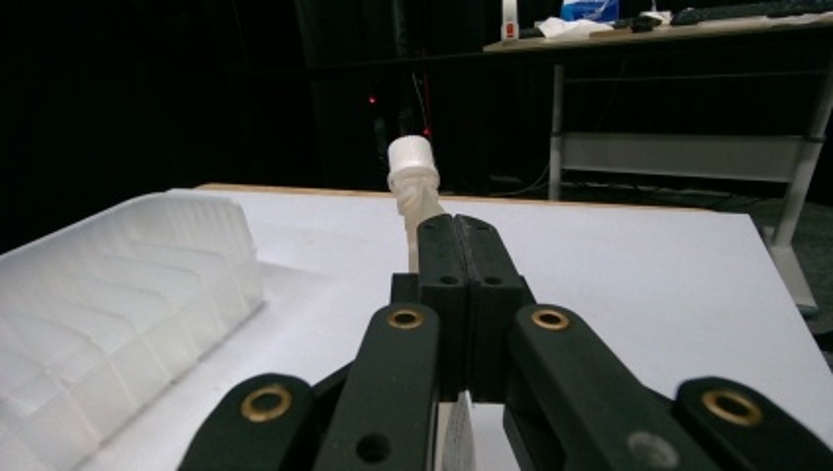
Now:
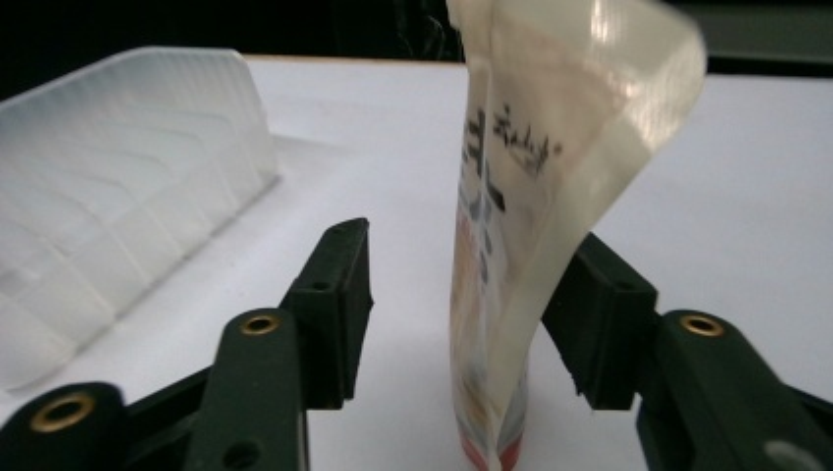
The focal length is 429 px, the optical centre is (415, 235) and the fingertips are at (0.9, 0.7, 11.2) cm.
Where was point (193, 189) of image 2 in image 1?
[187, 319]
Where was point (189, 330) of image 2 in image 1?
[171, 455]
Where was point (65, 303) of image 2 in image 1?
[58, 432]
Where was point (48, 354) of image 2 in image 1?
out of view
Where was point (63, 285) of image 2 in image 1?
[60, 415]
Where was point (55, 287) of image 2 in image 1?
[52, 417]
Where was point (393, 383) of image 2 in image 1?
out of view
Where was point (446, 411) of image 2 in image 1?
out of view
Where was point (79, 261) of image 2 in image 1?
[77, 391]
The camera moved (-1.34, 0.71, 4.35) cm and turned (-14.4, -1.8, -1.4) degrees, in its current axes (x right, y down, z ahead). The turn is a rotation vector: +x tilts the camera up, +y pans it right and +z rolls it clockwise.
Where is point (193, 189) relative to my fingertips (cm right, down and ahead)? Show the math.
Same point in image 1: (187, 319)
Lens distortion: small, but the parallax is too slight for a reliable depth
Depth by eye ≈ 26.5 cm
Right of the camera = (x - centre x) · depth / focal length = (193 - 415) · 26.5 / 429 = -13.7 cm
Down from the camera = (y - centre y) · depth / focal length = (189 - 235) · 26.5 / 429 = -2.8 cm
From the fingertips = (right, down, depth) - fingertips = (-13.7, -2.8, 26.5) - (0.9, 0.7, 11.2) = (-14.6, -3.5, 15.3) cm
Is that point where the fingertips would close? no
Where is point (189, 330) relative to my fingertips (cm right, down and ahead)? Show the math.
Same point in image 1: (171, 455)
Lens distortion: small, but the parallax is too slight for a reliable depth
Depth by eye ≈ 23.3 cm
Right of the camera = (x - centre x) · depth / focal length = (189 - 415) · 23.3 / 429 = -12.3 cm
Down from the camera = (y - centre y) · depth / focal length = (330 - 235) · 23.3 / 429 = 5.2 cm
From the fingertips = (right, down, depth) - fingertips = (-12.3, 5.2, 23.3) - (0.9, 0.7, 11.2) = (-13.2, 4.5, 12.1) cm
Is that point where the fingertips would close? no
